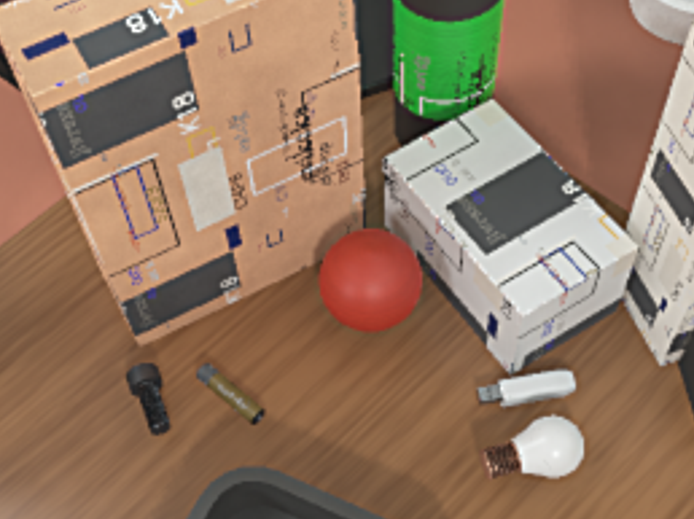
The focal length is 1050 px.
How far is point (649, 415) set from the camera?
1.834ft

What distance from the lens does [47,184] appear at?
2.195ft

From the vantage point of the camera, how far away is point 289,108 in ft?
1.67

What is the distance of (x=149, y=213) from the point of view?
514mm

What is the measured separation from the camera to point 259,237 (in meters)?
0.57

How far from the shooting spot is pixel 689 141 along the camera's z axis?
0.48m
